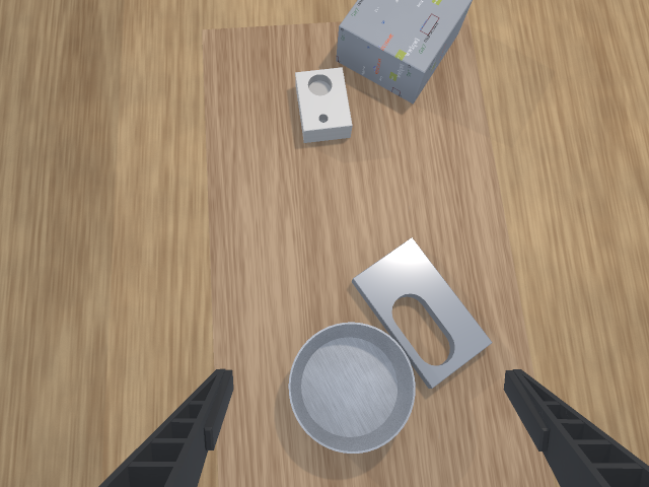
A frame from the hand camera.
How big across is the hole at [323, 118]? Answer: approx. 9 millimeters
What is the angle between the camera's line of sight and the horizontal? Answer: approx. 75°
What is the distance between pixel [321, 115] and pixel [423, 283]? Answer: approx. 177 millimeters
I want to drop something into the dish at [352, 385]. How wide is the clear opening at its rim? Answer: approx. 96 millimeters
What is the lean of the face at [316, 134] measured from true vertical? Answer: approx. 1°
